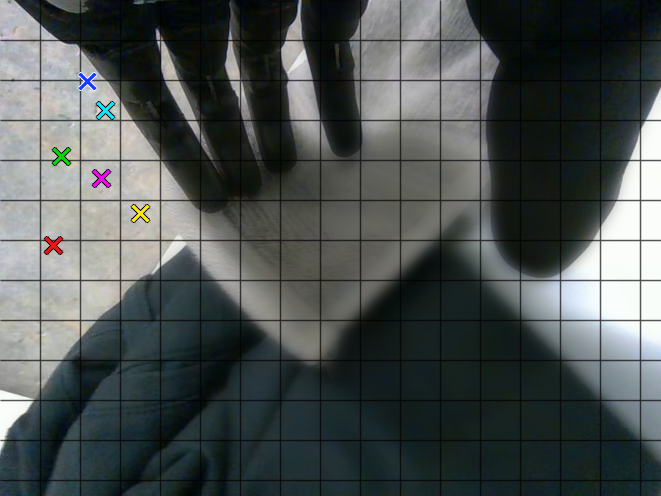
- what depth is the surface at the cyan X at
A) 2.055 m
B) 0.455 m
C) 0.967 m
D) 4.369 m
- B)
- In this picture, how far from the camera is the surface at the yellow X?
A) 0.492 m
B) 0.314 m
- A)
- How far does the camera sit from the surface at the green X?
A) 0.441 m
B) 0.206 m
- A)
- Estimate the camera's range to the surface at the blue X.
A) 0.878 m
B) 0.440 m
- B)
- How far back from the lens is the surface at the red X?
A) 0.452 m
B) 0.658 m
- A)
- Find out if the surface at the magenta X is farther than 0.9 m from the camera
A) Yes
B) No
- B)
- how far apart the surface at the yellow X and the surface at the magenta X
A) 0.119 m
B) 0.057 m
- B)
